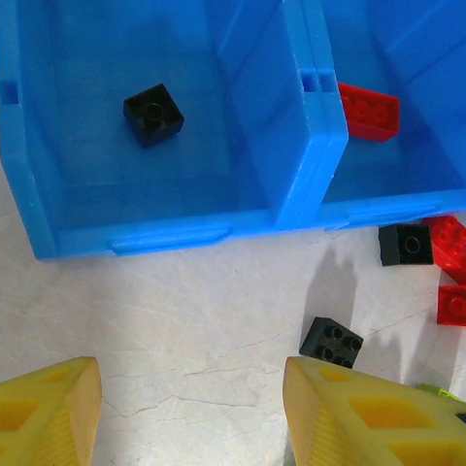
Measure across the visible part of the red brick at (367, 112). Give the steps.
True size ≈ 3.7 cm
Edges: (361, 139), (372, 92)
Size in pixels = √((372 - 361)² + (139 - 92)²) = 48 px
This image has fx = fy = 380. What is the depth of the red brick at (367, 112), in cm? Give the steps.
Distance = focal length · true size / size in pixels = 380 · 3.7 / 48 = 29.3 cm
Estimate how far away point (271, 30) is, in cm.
21.1
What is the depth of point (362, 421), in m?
0.06
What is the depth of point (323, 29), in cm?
19.8
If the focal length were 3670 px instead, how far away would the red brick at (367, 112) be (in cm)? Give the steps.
Distance = focal length · true size / size in pixels = 3670 · 3.7 / 48 = 282.9 cm
